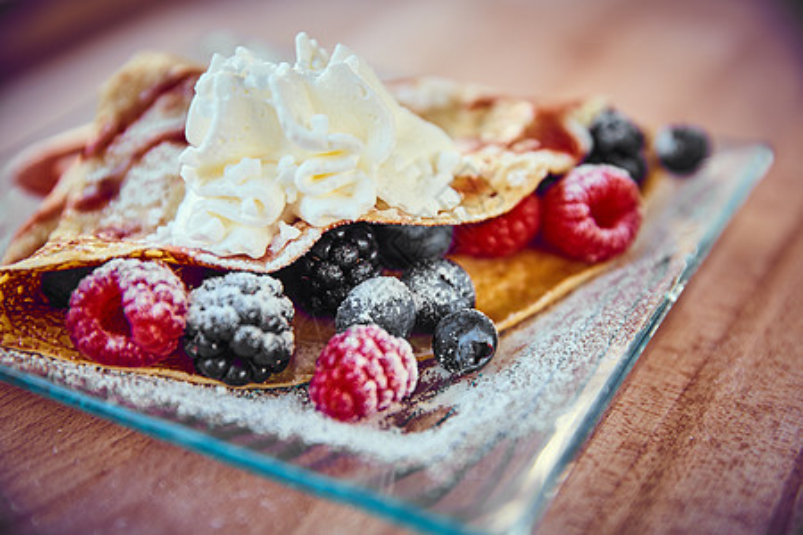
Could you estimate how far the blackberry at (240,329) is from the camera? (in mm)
I'd estimate 189 mm.
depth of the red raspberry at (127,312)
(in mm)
About 188 mm from the camera.
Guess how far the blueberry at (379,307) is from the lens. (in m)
I'd say 0.199 m.
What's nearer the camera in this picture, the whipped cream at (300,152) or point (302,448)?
point (302,448)
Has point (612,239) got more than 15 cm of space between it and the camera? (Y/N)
Y
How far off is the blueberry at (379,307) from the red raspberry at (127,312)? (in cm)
They're about 4.5 cm apart.
